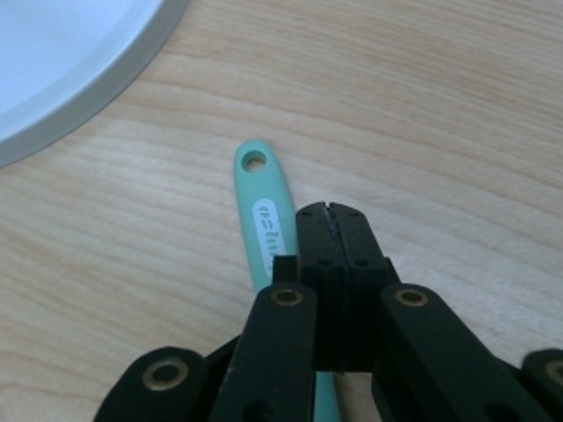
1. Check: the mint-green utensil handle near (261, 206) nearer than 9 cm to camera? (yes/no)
no
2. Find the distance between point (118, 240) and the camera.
~12.9 cm
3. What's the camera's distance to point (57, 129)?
~14.1 cm
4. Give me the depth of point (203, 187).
~13.0 cm
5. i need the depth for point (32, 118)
~13.6 cm
